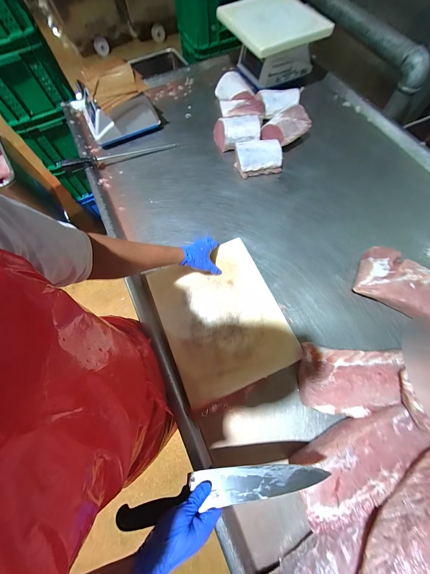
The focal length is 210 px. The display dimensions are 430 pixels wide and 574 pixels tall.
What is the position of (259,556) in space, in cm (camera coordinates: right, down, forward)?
(9.0, 55.1, 43.2)

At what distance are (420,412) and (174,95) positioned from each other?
1.412 metres

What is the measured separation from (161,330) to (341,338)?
491 millimetres

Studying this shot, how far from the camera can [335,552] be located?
37.7 cm

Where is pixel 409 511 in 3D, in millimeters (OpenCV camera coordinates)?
(333, 384, 362)

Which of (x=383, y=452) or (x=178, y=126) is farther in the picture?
(x=178, y=126)

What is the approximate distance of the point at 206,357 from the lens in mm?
538

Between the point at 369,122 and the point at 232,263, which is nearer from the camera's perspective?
the point at 232,263

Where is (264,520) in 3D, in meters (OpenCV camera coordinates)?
(0.106, 0.499, 0.451)

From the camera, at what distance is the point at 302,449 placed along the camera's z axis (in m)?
0.463

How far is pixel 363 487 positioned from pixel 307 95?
1379 mm

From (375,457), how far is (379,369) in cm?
17.1

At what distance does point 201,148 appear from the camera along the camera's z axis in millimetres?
836

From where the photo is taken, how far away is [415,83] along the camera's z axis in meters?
1.364

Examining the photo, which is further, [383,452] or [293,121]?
[293,121]

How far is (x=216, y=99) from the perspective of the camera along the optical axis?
0.970 metres

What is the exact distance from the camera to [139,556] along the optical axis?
304 mm

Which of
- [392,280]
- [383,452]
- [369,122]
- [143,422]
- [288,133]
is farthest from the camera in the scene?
[369,122]

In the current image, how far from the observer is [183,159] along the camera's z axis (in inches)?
31.60

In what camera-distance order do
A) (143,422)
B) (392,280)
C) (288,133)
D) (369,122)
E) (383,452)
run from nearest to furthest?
(143,422)
(383,452)
(392,280)
(288,133)
(369,122)

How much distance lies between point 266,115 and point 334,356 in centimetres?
93.2

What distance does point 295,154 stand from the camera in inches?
31.79

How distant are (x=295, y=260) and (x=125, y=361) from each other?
1.773 ft
